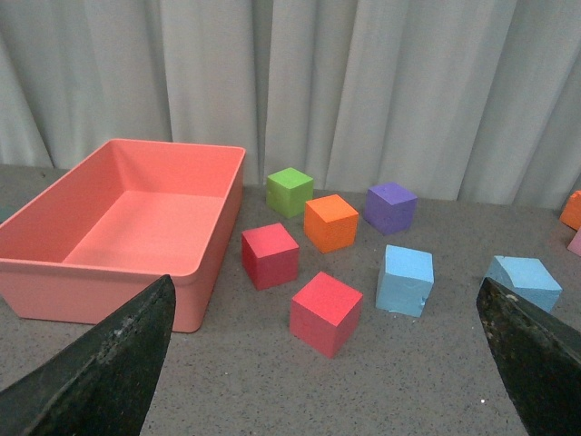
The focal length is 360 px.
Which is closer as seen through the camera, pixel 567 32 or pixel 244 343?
pixel 244 343

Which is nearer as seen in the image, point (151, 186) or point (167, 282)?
point (167, 282)

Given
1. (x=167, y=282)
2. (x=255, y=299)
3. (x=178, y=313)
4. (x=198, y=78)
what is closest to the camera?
(x=167, y=282)

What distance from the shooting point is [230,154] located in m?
0.634

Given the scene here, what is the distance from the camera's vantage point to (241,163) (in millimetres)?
607

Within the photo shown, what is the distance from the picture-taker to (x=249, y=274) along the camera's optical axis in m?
0.502

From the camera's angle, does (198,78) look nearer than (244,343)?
No

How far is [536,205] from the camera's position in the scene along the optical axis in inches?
28.84

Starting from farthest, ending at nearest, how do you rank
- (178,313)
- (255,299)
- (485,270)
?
(485,270) → (255,299) → (178,313)

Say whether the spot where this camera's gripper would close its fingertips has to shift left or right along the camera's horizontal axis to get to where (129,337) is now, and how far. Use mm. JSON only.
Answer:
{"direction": "left", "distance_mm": 44}

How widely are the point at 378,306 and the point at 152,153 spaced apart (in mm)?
458

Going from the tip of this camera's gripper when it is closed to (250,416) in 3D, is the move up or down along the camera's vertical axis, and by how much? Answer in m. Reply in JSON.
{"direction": "down", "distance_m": 0.167}

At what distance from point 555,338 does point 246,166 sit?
0.670 meters

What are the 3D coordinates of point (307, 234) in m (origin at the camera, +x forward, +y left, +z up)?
(0.595, -0.028, -0.019)

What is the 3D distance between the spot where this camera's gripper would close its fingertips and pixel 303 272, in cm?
42.6

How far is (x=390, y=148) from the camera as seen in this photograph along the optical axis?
0.687 meters

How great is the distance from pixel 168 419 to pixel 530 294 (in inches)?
17.15

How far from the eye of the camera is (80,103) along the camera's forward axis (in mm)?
692

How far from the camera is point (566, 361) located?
71 mm

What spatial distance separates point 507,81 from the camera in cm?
61.3

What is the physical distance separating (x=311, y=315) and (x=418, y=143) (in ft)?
1.395

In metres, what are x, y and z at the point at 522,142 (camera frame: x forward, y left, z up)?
(0.647, -0.419, 0.146)

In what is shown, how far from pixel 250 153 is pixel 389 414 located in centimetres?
50.5

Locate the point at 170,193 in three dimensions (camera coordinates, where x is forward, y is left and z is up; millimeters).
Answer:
(683, 226, 56)

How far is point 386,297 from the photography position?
460mm

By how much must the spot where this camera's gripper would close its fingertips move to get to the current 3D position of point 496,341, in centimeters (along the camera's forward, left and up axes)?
(-1.0, -4.2, -1.2)

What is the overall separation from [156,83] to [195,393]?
54.0cm
